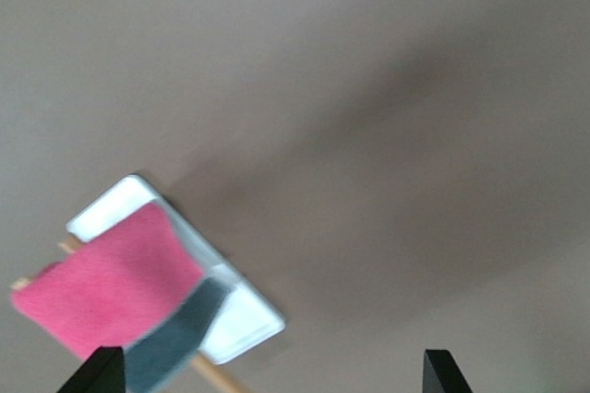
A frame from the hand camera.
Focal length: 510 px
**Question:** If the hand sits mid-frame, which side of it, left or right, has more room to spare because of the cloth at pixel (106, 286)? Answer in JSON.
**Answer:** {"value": "right"}

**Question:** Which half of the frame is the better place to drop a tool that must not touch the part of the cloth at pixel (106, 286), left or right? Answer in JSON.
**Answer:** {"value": "right"}

